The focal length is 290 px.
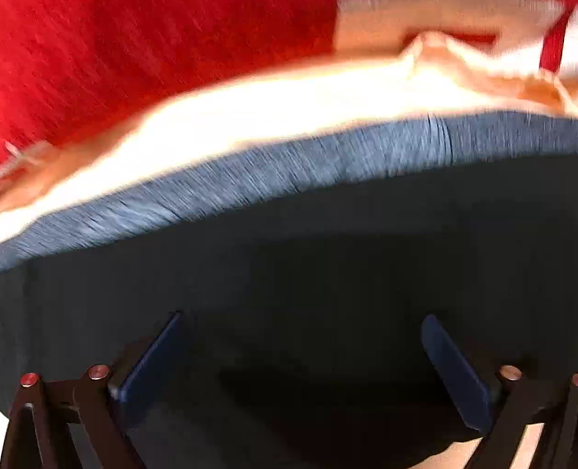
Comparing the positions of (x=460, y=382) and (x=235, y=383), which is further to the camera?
(x=235, y=383)

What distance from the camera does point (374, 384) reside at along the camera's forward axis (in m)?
0.130

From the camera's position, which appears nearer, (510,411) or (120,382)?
(510,411)

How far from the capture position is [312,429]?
0.127 m

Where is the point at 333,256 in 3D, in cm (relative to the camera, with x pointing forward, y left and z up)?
(15.4, -2.4, -1.2)

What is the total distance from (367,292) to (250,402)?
0.087 metres

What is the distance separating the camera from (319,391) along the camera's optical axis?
13.4 centimetres

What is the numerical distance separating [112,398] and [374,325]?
0.404 feet

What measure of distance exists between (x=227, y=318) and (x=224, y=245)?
0.042 metres

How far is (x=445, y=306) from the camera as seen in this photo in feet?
0.443

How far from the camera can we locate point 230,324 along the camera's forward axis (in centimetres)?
15.2

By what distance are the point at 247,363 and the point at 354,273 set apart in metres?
0.076

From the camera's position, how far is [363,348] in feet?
0.447

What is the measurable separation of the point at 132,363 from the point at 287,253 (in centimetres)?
10.1

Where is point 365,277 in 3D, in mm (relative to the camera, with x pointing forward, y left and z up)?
(148, -40, -23)

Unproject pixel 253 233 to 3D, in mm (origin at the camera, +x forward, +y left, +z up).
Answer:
(163, 20, 0)

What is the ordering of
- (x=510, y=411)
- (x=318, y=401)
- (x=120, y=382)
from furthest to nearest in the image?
(x=318, y=401) → (x=120, y=382) → (x=510, y=411)

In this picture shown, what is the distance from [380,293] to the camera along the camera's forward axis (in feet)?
0.473

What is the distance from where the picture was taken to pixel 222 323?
152 mm

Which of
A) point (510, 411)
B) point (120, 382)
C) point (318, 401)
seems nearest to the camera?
point (510, 411)

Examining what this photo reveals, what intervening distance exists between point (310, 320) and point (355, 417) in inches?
2.35

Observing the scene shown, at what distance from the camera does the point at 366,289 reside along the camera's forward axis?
0.146 metres

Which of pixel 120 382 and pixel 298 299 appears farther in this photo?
pixel 298 299
